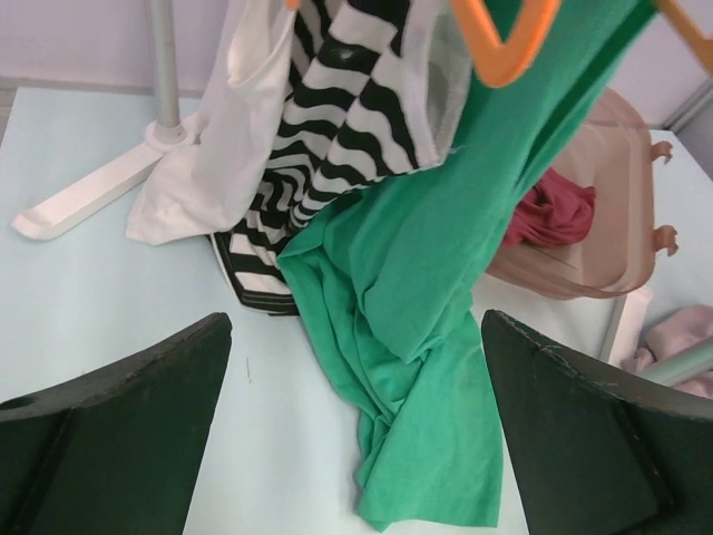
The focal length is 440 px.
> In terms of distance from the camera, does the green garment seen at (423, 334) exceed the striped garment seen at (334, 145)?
Yes.
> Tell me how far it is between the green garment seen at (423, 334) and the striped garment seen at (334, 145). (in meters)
~0.158 meters.
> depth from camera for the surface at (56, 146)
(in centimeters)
~48.8 centimeters.
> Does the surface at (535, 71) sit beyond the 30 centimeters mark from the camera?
No.
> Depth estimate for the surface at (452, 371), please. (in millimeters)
~408 millimeters.
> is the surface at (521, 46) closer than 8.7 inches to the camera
Yes.
